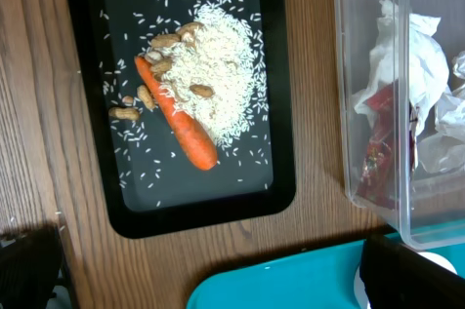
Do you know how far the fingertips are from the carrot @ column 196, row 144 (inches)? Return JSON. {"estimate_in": 8.6}
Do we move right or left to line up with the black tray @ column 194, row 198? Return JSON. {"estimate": "left"}
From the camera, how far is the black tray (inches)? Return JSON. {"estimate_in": 13.6}
